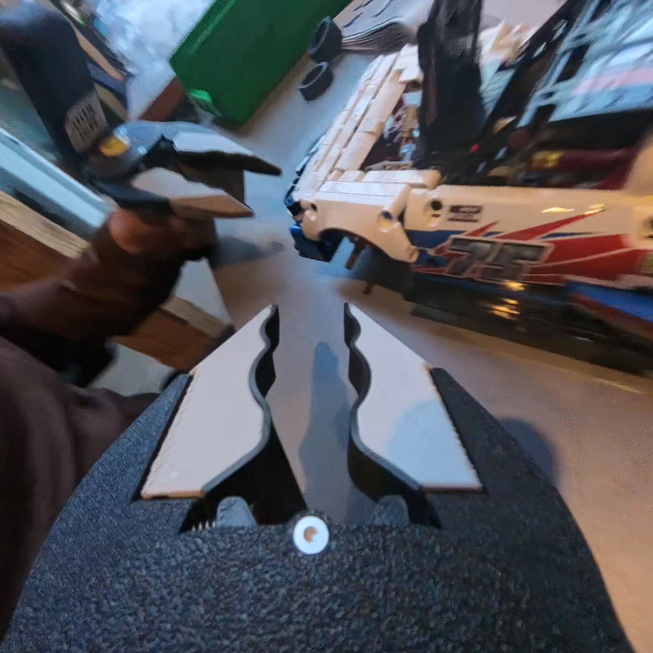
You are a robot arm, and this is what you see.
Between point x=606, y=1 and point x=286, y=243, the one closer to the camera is point x=606, y=1.
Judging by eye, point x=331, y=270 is 9.2 inches from the camera.
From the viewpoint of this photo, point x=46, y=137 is 166.4 inches away.
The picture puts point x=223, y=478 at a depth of 2.4 inches.
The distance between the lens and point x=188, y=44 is 21.6 inches.
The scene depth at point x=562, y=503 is 2.4 inches.
